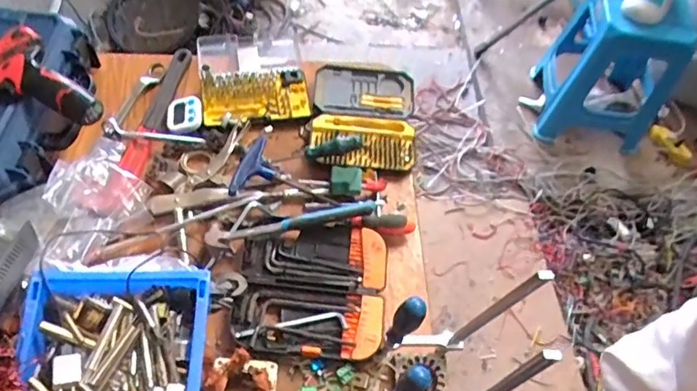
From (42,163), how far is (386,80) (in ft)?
2.006

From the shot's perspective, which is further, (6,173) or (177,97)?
(177,97)

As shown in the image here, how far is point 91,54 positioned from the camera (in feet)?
3.013

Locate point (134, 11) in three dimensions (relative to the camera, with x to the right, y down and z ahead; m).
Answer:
(-0.878, -0.755, 2.071)

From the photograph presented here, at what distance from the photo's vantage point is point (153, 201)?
2.614 feet

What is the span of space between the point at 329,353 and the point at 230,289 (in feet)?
0.551

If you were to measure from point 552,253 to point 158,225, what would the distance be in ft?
4.544

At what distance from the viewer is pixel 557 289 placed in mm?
1633

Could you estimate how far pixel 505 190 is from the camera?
1848 millimetres

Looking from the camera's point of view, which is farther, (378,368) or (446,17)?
(446,17)

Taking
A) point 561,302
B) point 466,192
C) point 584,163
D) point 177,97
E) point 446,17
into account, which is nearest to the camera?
point 177,97

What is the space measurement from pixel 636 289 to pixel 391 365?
132.4 cm

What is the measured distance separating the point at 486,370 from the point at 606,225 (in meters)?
0.805

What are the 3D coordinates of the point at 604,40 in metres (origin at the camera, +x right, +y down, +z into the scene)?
(1.013, -0.614, 2.002)

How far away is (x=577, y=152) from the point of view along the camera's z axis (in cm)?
203.1

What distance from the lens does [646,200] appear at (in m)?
1.950

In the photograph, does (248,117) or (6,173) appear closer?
(6,173)

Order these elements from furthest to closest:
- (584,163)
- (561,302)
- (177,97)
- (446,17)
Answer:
(446,17) > (584,163) > (561,302) > (177,97)

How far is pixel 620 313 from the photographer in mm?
1635

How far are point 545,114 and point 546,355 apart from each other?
6.445 ft

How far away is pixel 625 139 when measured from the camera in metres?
2.076

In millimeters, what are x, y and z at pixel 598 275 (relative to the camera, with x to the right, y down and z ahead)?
(845, 271, 1713)

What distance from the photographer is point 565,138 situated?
1.998m
